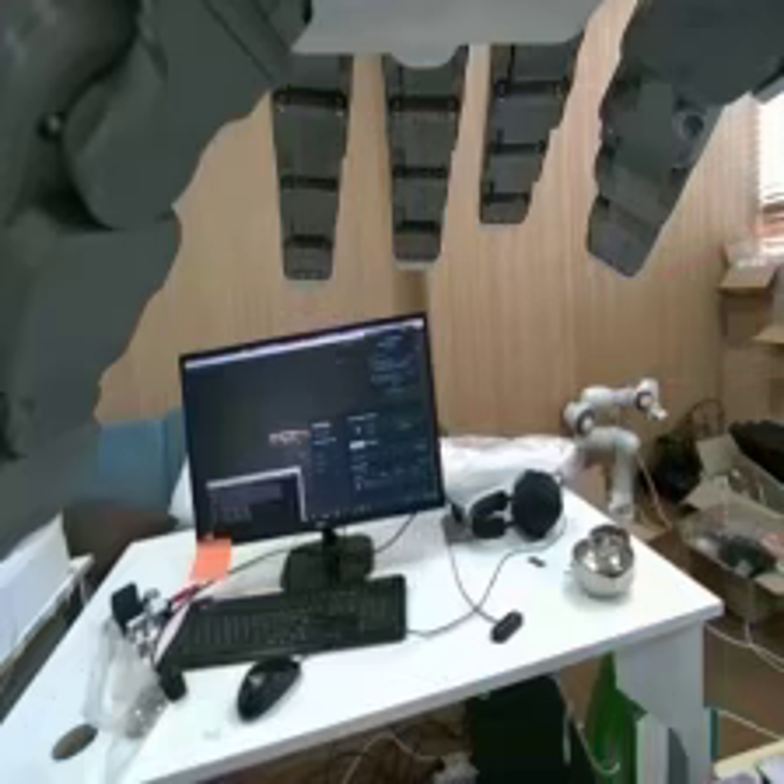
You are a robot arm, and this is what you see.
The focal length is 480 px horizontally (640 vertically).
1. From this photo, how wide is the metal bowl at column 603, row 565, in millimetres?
Somewhere near 100 mm.
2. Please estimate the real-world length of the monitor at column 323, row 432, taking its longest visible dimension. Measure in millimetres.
527 mm.
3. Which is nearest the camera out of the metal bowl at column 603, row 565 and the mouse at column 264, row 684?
The mouse.
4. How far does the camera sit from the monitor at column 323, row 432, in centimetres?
Close to 102.5 cm.
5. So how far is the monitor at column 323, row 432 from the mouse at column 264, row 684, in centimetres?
roughly 41.1 cm
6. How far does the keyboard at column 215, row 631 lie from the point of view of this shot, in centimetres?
Its depth is about 87.7 cm.
